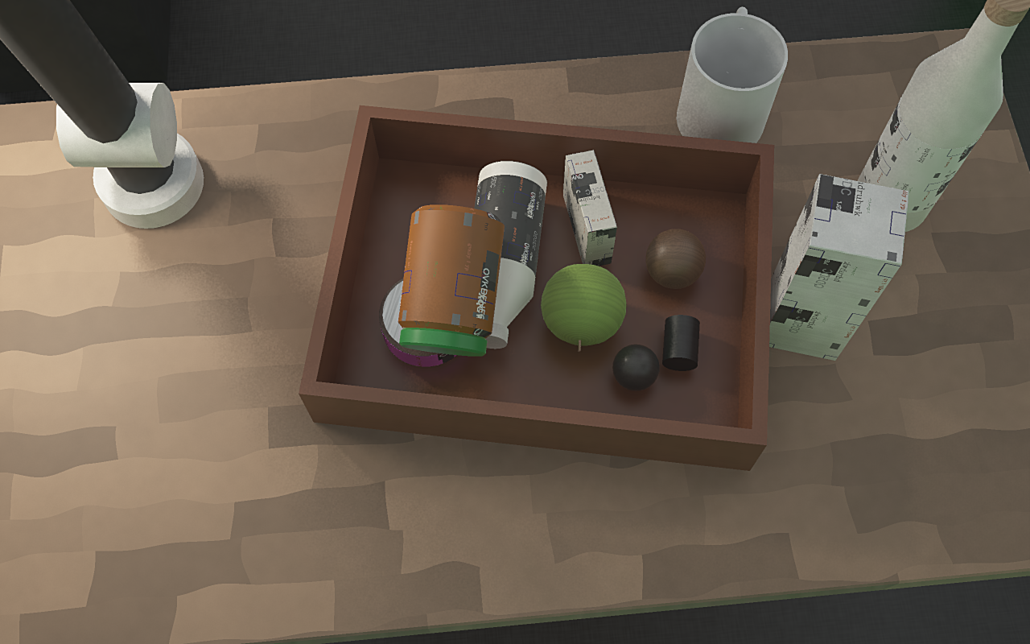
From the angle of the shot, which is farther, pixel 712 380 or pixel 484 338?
pixel 712 380

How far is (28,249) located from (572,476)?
1.908 ft

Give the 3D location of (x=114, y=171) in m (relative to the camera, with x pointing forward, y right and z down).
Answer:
(1.039, -0.378, -0.143)

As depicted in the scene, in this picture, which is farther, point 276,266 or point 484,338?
point 276,266

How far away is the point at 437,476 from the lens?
99.0cm

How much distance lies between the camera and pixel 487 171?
1.05 metres

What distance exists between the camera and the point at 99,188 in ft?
3.53

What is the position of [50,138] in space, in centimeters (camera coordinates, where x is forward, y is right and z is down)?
(114.1, -48.2, -19.1)

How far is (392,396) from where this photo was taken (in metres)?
0.94

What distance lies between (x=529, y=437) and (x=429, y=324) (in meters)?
0.14

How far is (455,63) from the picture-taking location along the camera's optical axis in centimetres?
220.3

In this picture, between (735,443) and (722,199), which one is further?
(722,199)

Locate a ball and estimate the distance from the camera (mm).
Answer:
(636, 367), 985 mm

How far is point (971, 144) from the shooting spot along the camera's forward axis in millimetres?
957

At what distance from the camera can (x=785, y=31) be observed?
2.23 m

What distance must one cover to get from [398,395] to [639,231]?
30.7cm

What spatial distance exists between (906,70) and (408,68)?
122.9 centimetres

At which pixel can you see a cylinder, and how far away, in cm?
[681, 343], 100.4 cm

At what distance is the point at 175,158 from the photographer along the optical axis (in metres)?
1.09
